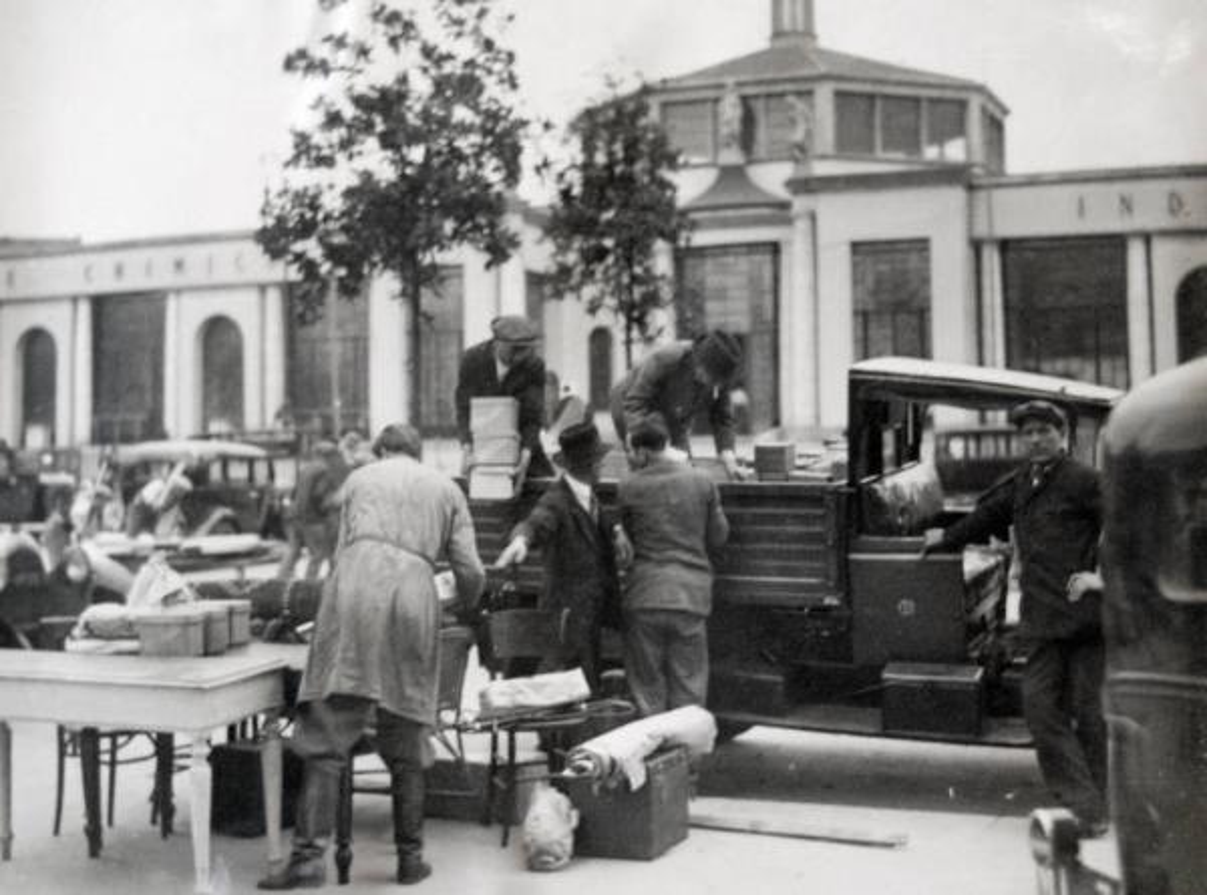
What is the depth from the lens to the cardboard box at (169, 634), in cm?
527.0
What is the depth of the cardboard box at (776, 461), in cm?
667.6
